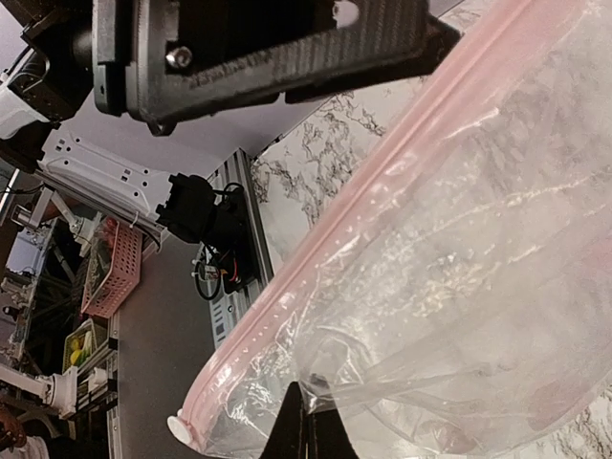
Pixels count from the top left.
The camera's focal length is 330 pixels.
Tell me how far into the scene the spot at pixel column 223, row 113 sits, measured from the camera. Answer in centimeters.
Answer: Estimated at 61.4 centimeters.
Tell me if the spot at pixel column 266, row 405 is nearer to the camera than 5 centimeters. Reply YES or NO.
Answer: NO.
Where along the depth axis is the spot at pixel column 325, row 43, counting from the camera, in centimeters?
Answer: It's roughly 6.7 centimeters from the lens.
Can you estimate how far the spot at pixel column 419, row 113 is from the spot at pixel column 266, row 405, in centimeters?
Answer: About 13.5 centimeters, straight-line.
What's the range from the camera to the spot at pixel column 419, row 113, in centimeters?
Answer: 12.4 centimeters from the camera.
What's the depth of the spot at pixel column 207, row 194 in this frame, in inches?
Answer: 18.3 inches from the camera.
